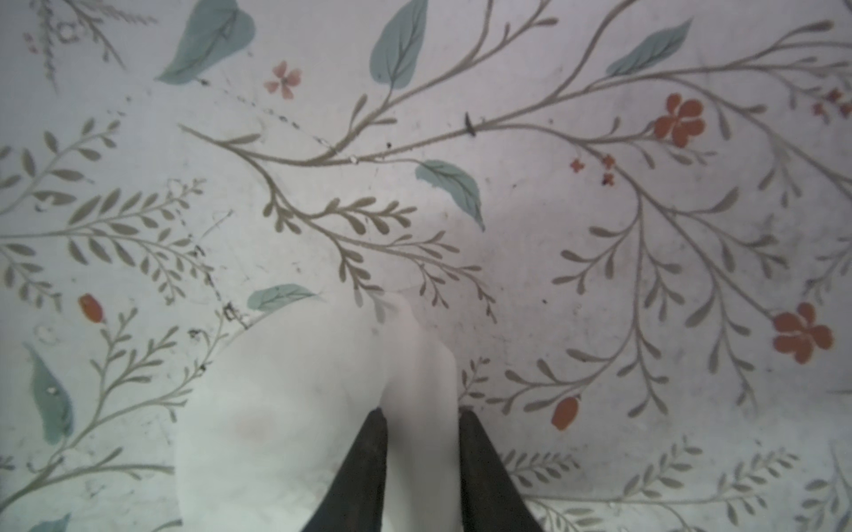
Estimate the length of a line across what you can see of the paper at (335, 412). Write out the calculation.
Real size: about 9.2 cm
Opposite edges: (179, 412), (458, 412)
Size in pixels = 458 - 179 = 279 px
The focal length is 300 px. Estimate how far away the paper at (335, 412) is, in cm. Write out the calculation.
Depth = focal length * real size / size in pixels = 300 * 9.2 / 279 = 9.9 cm
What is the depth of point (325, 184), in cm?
9.6
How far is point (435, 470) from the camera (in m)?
0.088
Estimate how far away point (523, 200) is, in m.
0.096
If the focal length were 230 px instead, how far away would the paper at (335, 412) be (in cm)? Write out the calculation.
Depth = focal length * real size / size in pixels = 230 * 9.2 / 279 = 7.6 cm
